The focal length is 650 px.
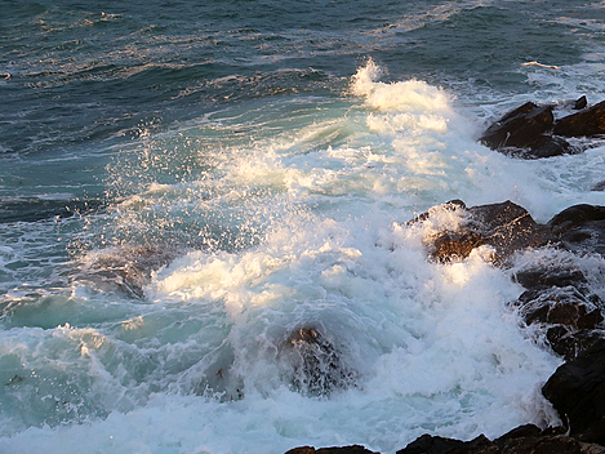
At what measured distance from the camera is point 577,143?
43.4 feet

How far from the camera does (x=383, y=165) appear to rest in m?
12.6

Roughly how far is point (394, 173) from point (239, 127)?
17.2ft

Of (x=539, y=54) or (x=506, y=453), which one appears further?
(x=539, y=54)

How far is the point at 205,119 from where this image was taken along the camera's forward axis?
1688cm

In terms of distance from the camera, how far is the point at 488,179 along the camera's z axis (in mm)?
11618

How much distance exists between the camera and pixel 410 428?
612 centimetres

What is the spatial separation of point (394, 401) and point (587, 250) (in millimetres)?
3536

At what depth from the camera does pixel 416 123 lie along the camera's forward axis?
15.0 metres

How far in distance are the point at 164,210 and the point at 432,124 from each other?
663 cm

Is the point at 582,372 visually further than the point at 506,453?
Yes

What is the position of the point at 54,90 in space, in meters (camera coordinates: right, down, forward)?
(-7.17, -4.10, 20.47)

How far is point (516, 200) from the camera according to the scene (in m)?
10.7

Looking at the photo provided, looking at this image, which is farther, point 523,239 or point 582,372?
point 523,239

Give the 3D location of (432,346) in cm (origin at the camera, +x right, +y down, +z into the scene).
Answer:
(146, 131, 727)

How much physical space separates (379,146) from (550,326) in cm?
724

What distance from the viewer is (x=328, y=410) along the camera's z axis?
21.5 ft

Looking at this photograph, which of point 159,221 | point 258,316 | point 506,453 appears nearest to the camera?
point 506,453

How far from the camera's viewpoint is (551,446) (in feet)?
14.7

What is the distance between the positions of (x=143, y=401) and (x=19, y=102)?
14686 millimetres

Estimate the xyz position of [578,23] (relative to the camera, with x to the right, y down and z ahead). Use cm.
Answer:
(1289, -950, 2825)

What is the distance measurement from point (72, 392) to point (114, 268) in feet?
8.32

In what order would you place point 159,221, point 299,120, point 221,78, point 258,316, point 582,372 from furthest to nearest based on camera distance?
point 221,78, point 299,120, point 159,221, point 258,316, point 582,372
